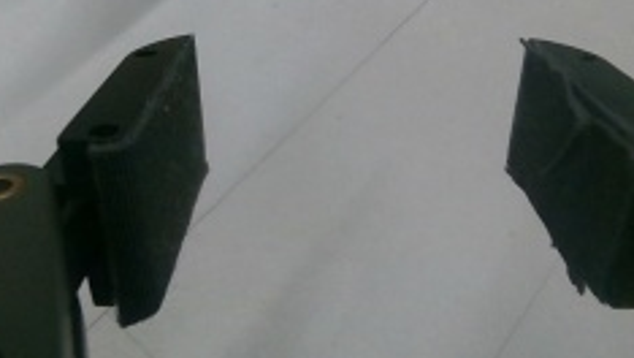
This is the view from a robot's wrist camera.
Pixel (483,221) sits 19 cm from the camera.
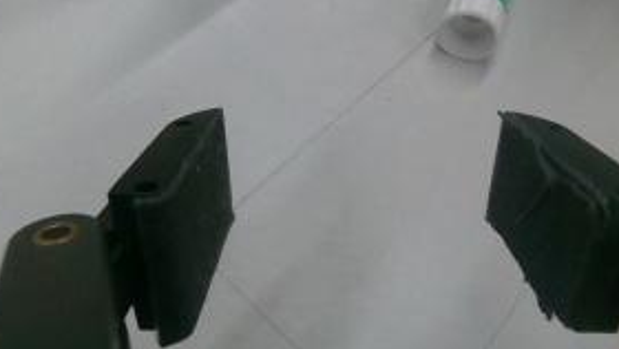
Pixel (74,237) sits 8 cm from the camera.
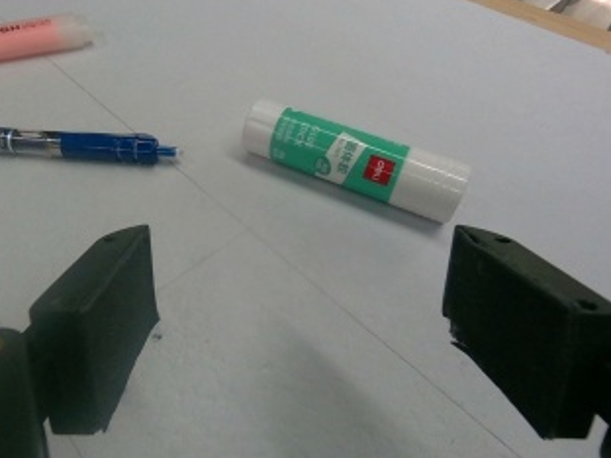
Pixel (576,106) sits 27 cm from the camera.
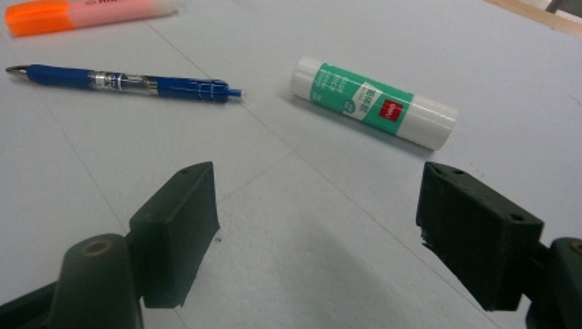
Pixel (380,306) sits 12 cm from the camera.
